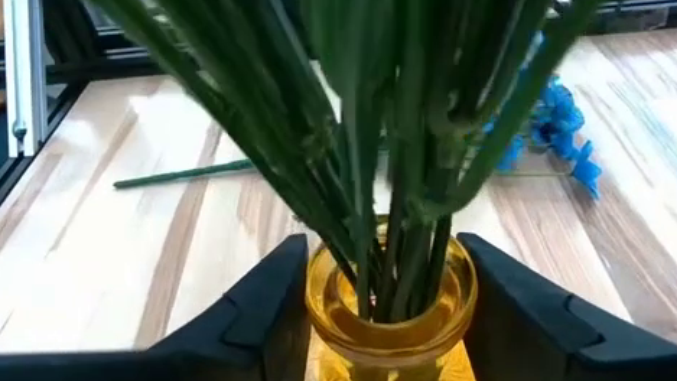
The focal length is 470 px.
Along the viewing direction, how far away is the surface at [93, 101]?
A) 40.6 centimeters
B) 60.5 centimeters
A)
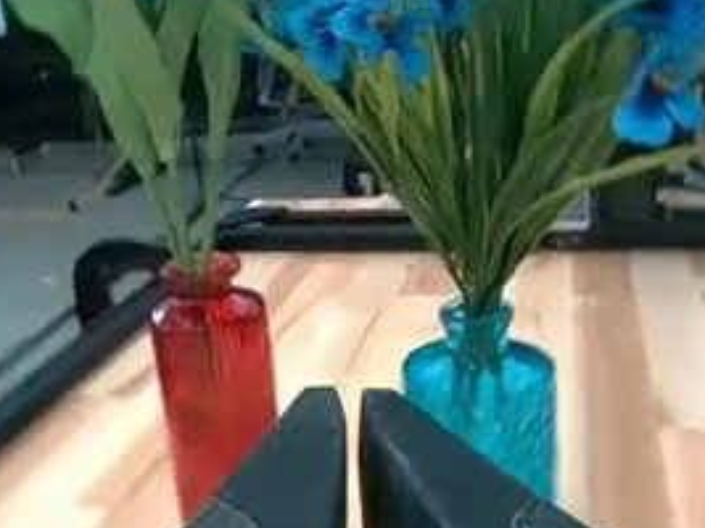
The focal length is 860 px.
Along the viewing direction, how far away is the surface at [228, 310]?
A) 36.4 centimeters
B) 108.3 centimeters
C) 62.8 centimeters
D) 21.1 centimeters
A)
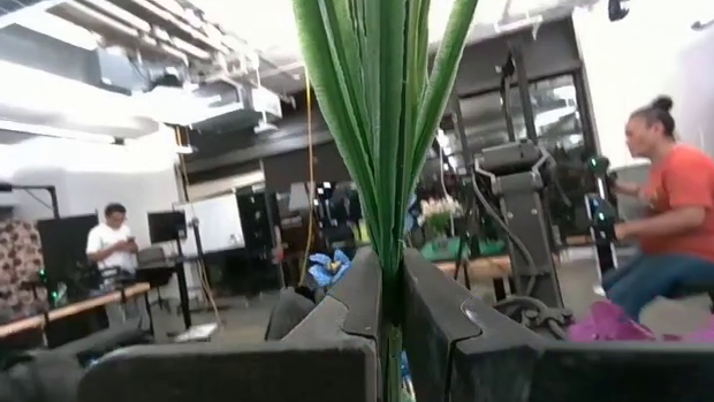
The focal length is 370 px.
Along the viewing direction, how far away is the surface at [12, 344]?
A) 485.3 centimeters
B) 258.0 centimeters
B)
